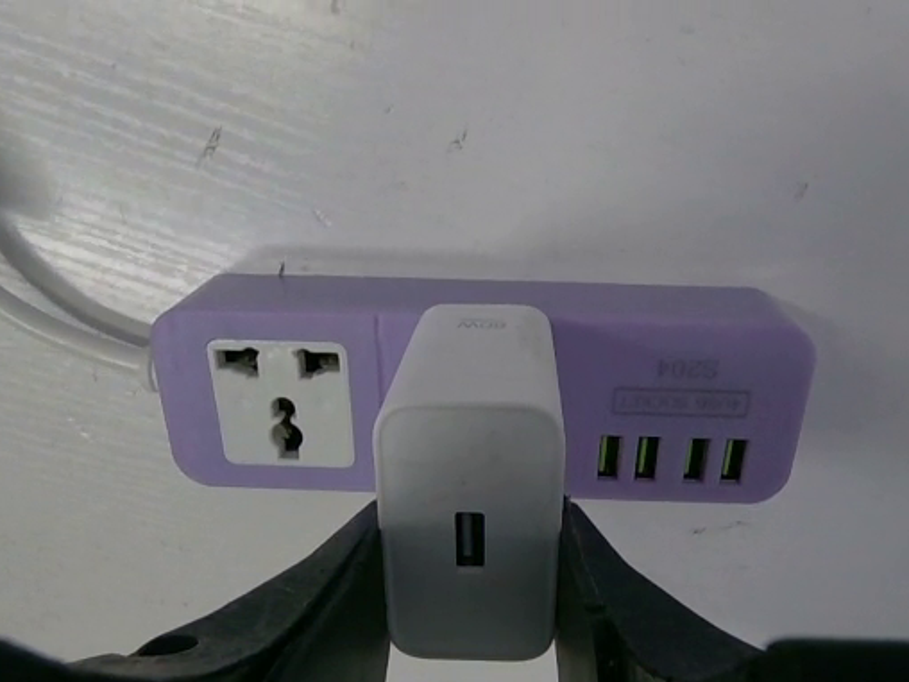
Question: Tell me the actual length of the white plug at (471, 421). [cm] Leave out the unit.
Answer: 7

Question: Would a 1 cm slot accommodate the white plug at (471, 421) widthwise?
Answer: No

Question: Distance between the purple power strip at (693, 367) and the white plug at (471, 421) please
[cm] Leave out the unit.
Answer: 8

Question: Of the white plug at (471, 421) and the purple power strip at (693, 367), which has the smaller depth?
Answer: white plug

